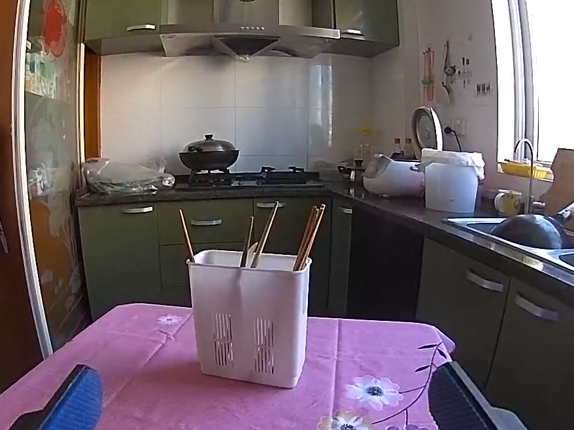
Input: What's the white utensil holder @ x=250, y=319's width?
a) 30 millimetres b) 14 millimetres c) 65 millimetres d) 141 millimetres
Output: d
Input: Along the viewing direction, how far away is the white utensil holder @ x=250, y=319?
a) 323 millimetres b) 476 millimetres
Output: b
